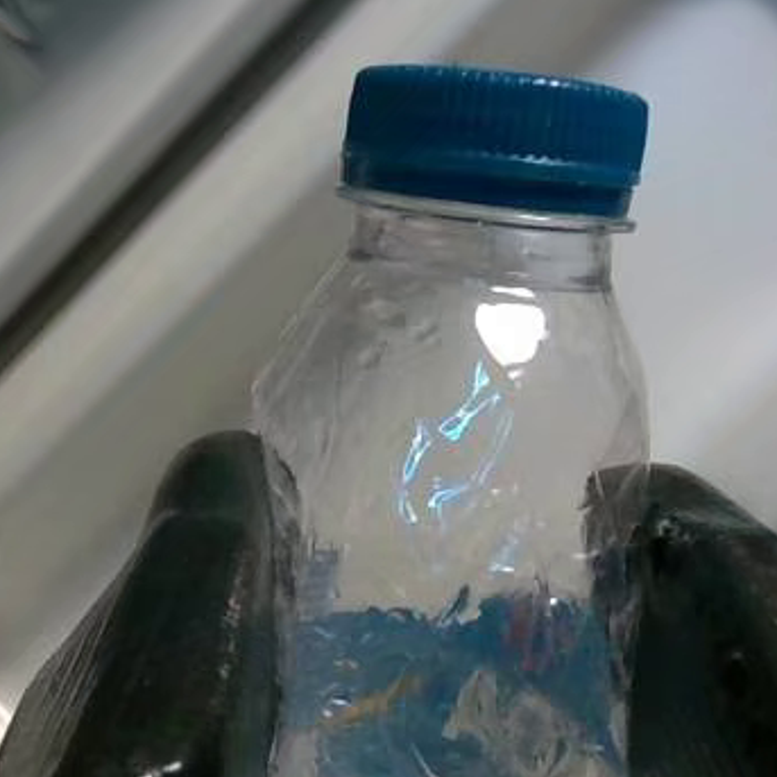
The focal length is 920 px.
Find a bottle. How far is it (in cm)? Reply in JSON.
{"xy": [447, 393], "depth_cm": 8.8}
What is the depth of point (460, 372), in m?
0.088
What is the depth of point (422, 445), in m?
0.089
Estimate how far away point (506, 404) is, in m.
0.088
